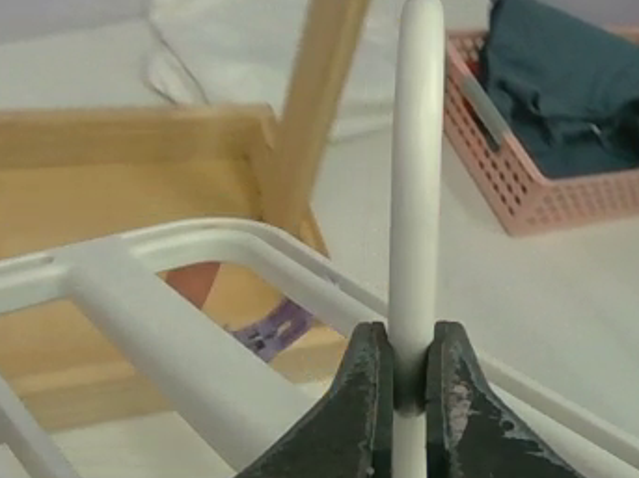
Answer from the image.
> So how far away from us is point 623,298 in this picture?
29 inches
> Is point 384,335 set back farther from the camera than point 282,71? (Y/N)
N
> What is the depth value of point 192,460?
21 inches
